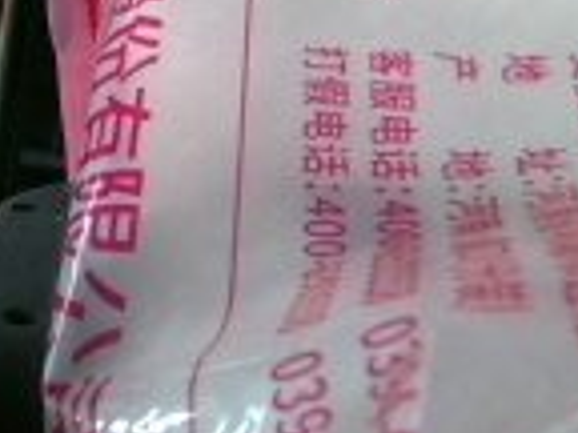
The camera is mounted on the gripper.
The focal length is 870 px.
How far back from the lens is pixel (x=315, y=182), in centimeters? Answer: 9.2 cm or so.
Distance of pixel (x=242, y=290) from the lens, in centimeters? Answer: Around 8.4 cm.
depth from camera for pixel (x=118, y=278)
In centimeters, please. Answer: 8.4 cm.
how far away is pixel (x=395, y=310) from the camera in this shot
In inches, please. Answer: Maybe 3.0 in.
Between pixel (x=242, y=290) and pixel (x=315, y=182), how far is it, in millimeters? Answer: Around 15 mm, point to point.
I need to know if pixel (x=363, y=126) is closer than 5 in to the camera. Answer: yes
